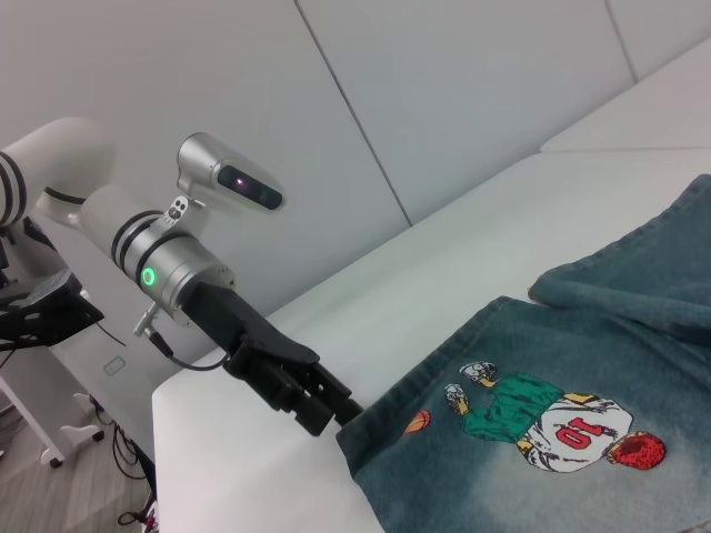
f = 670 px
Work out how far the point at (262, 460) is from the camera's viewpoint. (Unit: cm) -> 54.5cm.
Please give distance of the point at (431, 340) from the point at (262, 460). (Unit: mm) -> 171mm.
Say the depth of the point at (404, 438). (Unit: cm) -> 45.2cm.
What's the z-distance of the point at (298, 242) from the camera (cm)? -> 88.7cm.
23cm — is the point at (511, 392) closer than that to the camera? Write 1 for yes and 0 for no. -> 0
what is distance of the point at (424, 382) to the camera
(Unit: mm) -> 501mm.
